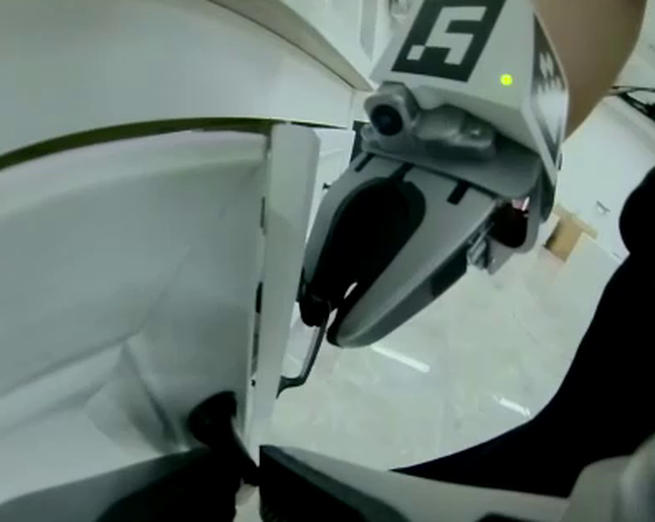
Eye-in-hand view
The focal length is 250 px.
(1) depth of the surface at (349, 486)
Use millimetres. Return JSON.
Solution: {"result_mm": 54}
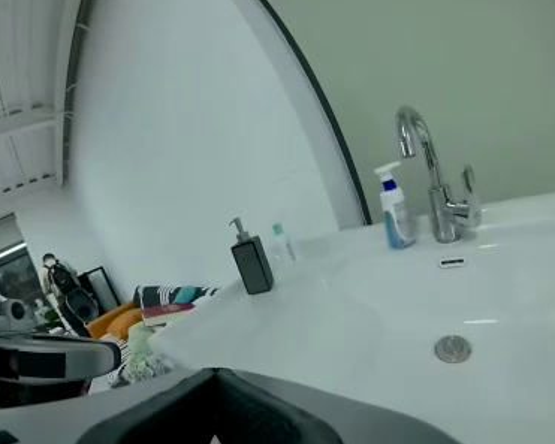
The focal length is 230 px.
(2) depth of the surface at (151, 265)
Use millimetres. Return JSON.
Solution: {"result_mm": 1566}
